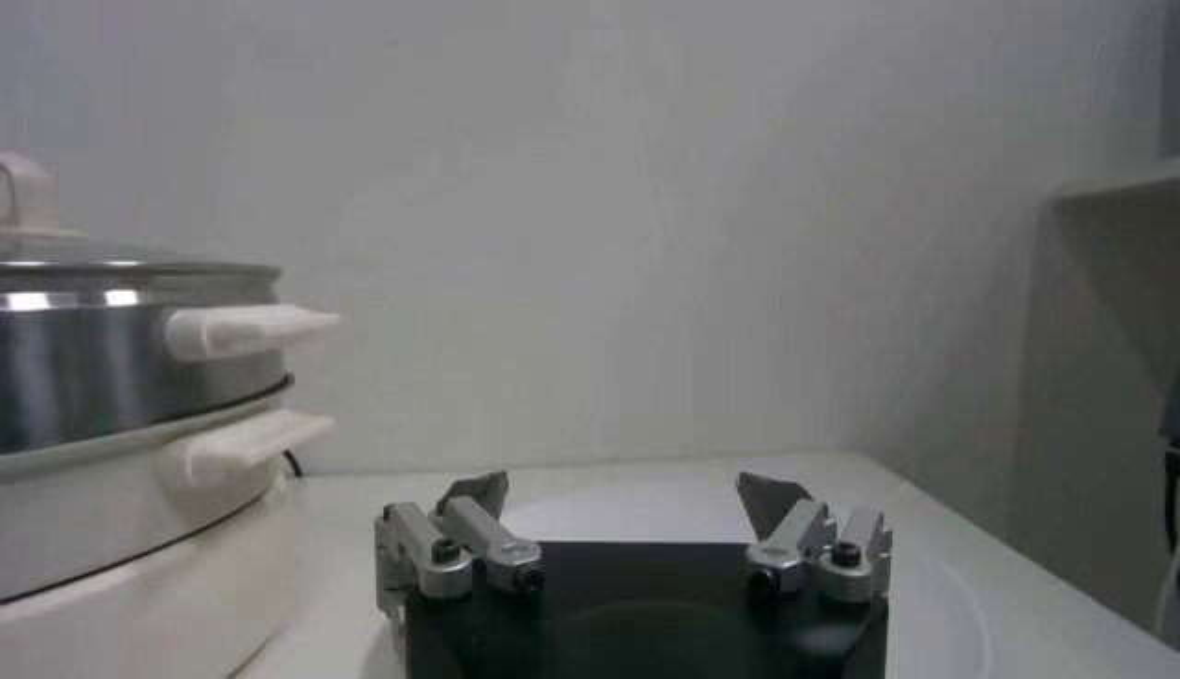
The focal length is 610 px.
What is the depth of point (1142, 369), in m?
0.699
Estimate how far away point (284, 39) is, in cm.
62.7
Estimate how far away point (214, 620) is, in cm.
30.1
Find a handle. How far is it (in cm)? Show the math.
Location: (211, 333)
Opposite edges: (165, 336), (327, 327)
Apparent span = sqrt((327 - 165)^2 + (336 - 327)^2) = 162 px
True span ≈ 7.8 cm
Depth = focal length * true span / apparent span = 610 * 7.8 / 162 = 29.4 cm
